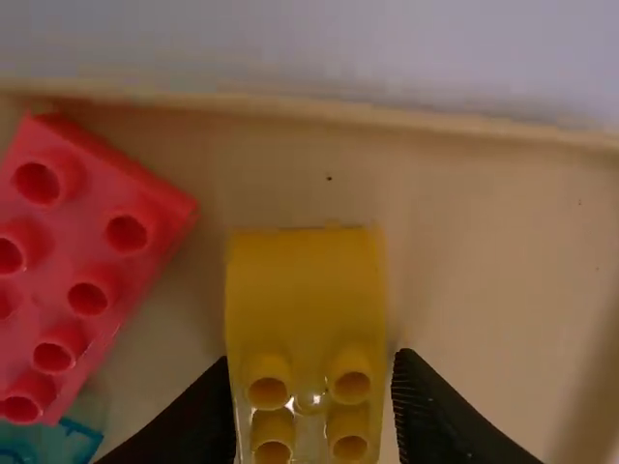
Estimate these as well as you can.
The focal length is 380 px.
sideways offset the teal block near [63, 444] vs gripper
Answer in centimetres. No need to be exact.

6 to the left

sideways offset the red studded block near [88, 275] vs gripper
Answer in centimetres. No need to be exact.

4 to the left

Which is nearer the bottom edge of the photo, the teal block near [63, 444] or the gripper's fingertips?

the teal block near [63, 444]

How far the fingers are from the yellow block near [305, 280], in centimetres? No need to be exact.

4

